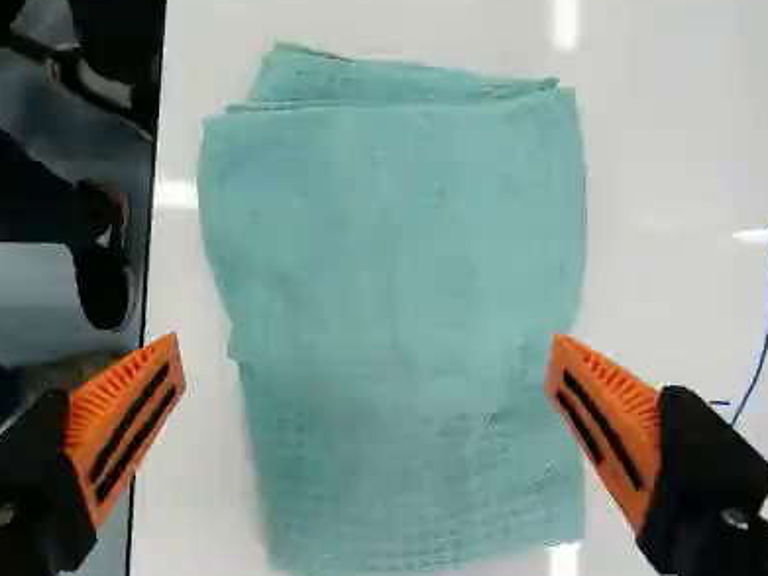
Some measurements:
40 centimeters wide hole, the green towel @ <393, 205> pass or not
Yes.
